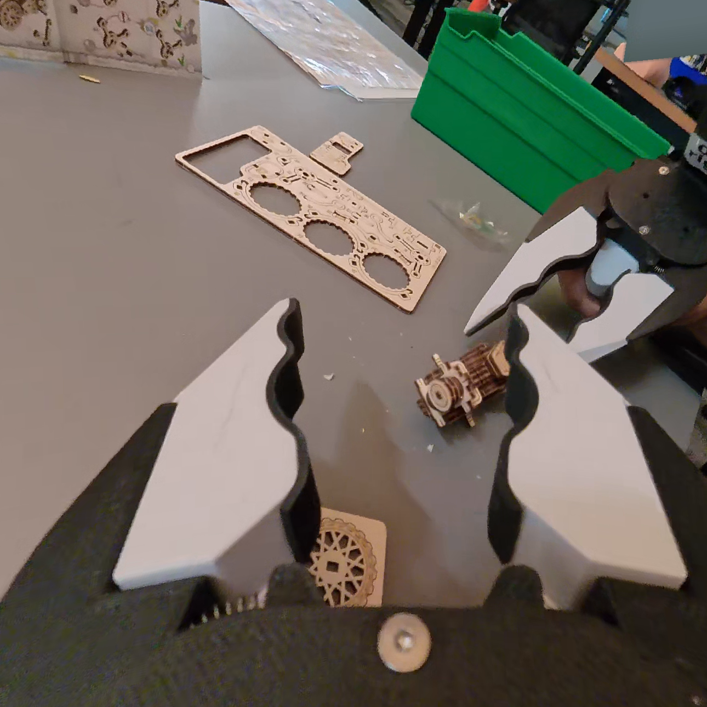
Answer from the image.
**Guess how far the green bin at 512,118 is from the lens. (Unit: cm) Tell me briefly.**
Seen from the camera, the green bin at 512,118 lies at a depth of 41.5 cm.

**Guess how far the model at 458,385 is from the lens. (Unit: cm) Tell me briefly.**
Seen from the camera, the model at 458,385 lies at a depth of 20.5 cm.

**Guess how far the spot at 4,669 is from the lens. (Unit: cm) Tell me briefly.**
Seen from the camera, the spot at 4,669 lies at a depth of 5.8 cm.

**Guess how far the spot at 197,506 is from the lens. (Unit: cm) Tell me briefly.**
Seen from the camera, the spot at 197,506 lies at a depth of 7.4 cm.

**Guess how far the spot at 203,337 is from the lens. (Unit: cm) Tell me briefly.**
Seen from the camera, the spot at 203,337 lies at a depth of 20.6 cm.

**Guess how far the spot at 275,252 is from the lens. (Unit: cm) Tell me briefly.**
Seen from the camera, the spot at 275,252 lies at a depth of 25.8 cm.

